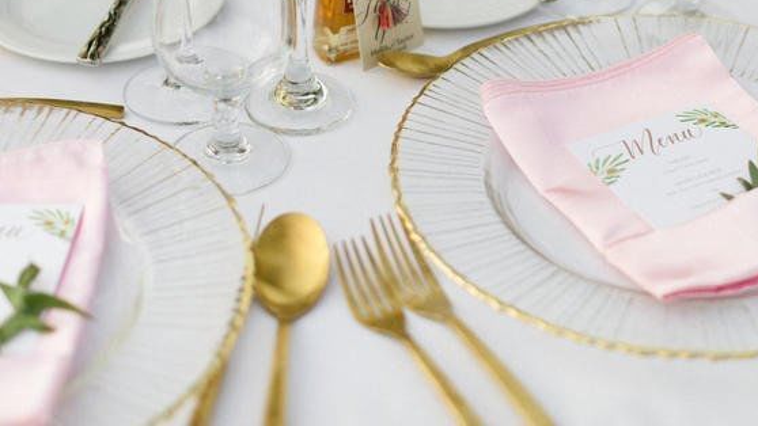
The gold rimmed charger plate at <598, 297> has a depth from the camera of one hundred centimetres.
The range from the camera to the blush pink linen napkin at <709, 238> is one hundred four centimetres.
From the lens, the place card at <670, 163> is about one hundred ten centimetres away.
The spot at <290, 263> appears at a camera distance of one hundred three centimetres.
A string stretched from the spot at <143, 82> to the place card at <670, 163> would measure thirty-one centimetres.
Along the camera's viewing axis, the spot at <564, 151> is one hundred ten centimetres out.
